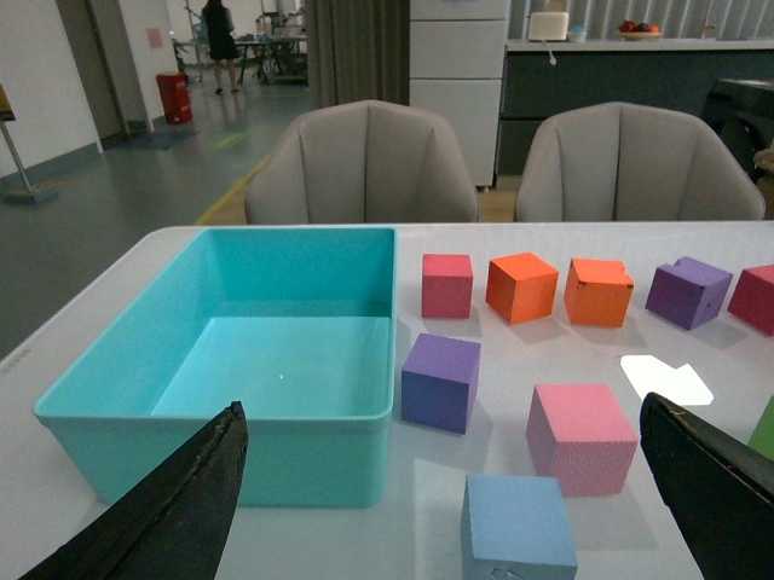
**Question:** What planar nudge makes the fingers point straight at the paler dented block located at column 519, row 527? I need it in cm.
**Answer:** 7.0 cm right; 19.1 cm down

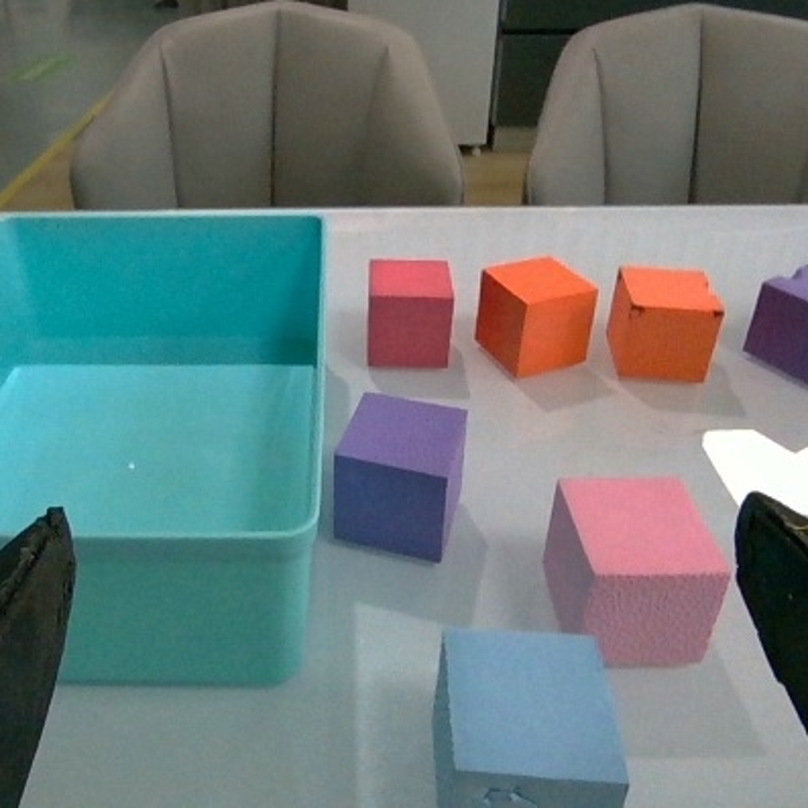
**Question:** What planar nudge makes the fingers point straight at the paler blue block located at column 528, row 717? I need it in cm.
**Answer:** 6.9 cm right; 19.1 cm down

